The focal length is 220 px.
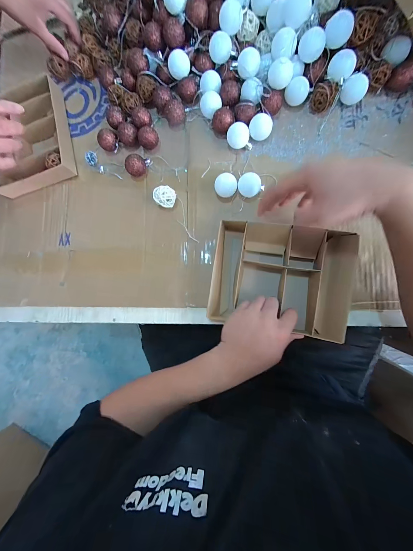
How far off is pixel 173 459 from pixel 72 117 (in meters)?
0.639

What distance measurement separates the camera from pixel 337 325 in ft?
1.083

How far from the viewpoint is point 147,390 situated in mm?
318

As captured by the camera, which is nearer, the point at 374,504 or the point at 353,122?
the point at 374,504

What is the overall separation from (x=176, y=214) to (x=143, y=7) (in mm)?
366

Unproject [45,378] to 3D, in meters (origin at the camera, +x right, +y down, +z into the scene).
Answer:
(-0.905, 0.582, 1.235)

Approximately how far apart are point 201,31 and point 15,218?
1.673ft

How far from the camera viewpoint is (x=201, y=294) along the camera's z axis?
1.322 ft

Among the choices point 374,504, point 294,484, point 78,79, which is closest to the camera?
point 374,504

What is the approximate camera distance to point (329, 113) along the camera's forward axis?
1.248ft

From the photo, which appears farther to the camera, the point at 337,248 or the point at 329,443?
the point at 337,248

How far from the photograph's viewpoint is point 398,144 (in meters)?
0.359

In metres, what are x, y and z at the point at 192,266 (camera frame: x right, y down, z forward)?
(-0.026, -0.017, 0.406)

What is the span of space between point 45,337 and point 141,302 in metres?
1.214

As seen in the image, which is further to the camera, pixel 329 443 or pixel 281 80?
pixel 281 80

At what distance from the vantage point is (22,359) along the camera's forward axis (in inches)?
52.48

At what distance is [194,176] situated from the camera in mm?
415

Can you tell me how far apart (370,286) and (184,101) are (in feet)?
1.535

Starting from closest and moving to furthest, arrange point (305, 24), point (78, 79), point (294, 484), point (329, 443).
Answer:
point (294, 484) → point (329, 443) → point (305, 24) → point (78, 79)

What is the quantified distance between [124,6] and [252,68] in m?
0.269

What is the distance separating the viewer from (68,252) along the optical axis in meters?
0.450

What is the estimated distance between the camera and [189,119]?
0.421 m

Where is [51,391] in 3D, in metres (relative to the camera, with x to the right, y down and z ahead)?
(-0.865, 0.648, 1.224)
